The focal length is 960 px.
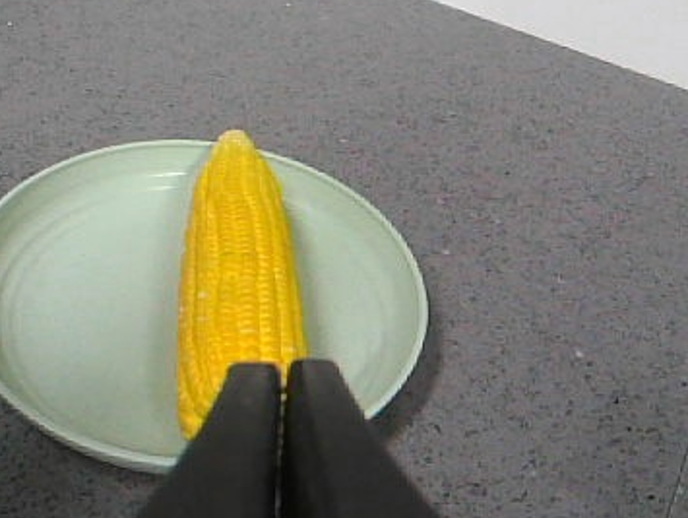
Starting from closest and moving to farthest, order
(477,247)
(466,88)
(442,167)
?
1. (477,247)
2. (442,167)
3. (466,88)

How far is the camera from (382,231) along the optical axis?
434 millimetres

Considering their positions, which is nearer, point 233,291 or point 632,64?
point 233,291

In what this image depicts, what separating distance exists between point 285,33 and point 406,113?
11.5cm

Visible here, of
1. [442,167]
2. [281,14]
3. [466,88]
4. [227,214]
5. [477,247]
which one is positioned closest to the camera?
[227,214]

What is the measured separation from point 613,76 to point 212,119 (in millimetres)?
272

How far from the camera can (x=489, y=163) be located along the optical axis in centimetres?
52.5

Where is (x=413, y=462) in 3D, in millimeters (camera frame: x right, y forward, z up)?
(25, 358, -74)

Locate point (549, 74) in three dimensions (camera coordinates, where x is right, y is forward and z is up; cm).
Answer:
(13.1, 61.9, 11.8)

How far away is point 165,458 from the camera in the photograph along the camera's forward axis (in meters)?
0.331

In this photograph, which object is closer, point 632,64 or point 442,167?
point 442,167

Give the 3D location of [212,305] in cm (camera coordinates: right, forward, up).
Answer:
(-5.0, 36.3, -1.8)

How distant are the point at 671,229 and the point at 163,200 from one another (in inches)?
10.12

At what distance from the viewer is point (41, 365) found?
1.171 ft

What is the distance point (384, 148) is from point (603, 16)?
22.9cm

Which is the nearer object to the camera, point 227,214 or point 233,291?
point 233,291

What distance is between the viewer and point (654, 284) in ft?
1.518

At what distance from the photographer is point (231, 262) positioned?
375 millimetres

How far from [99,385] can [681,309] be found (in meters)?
0.263

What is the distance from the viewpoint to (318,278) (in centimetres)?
42.2

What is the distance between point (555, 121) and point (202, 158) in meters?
0.223

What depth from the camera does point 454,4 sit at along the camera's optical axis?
0.698 metres

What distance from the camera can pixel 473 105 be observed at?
0.575m
